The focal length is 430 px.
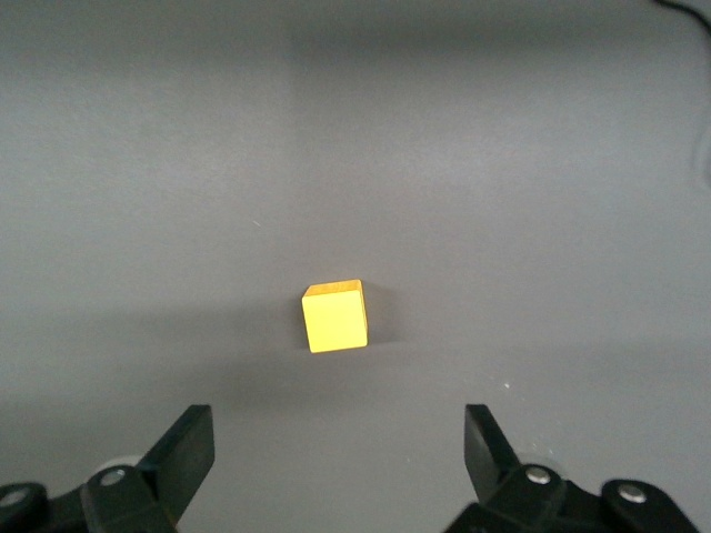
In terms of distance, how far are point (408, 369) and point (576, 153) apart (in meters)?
0.26

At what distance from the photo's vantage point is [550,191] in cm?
39.6

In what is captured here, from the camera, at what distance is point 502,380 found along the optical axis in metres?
0.43

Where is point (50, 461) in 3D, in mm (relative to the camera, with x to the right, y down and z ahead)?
(-321, 202, 444)

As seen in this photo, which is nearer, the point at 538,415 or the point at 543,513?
the point at 543,513

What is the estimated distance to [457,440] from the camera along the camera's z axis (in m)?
0.44

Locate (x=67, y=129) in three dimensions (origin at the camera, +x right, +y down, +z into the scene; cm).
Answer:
(-26.8, -12.8, 39.1)

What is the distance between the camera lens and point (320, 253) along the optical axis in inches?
16.02

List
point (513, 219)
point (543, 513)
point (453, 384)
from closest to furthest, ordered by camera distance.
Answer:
point (543, 513)
point (513, 219)
point (453, 384)

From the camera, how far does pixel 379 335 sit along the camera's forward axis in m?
0.42

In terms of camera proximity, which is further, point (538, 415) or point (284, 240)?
point (538, 415)

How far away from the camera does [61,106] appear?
388 millimetres

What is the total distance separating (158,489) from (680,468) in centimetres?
52.5

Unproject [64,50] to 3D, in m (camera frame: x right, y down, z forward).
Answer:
(-0.262, -0.195, 0.381)

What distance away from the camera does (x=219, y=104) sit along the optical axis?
38.7cm

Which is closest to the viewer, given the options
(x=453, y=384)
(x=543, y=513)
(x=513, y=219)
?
(x=543, y=513)

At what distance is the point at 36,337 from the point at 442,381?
0.41 metres

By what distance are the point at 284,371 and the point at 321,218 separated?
0.16 m

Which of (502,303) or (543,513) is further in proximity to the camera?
(502,303)

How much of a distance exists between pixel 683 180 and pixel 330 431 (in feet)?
1.36

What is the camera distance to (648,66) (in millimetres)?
378

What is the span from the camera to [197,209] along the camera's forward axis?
1.317 ft

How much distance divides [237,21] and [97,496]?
39.0 centimetres
